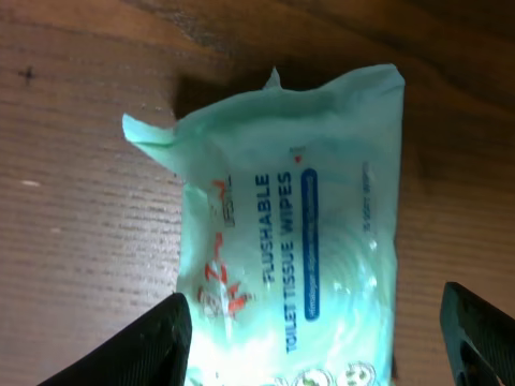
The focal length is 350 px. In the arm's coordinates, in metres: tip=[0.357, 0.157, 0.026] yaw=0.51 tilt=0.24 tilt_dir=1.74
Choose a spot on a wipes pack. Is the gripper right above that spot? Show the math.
Wipes pack: pixel (282, 154)
Where the gripper would land: (303, 301)
Offset right in the image ≈ -0.006 m
Offset up in the image ≈ 0.045 m
Image right, in the arm's axes = (cos(yaw), sin(yaw)) = (cos(0.51), sin(0.51)) = (0.873, 0.488)
Image up, in the arm's axes = (-sin(yaw), cos(yaw)) = (-0.488, 0.873)
Move = offset right * image right + offset up * image up = -0.006 * (0.873, 0.488) + 0.045 * (-0.488, 0.873) = (-0.027, 0.036) m
Goal = tip + move = (0.357, 0.157) + (-0.027, 0.036) = (0.330, 0.193) m
Distance to move = sqrt((-0.027)^2 + 0.036^2) = 0.045 m
Lined up (within 0.02 m)? 0.045 >= 0.02, so no
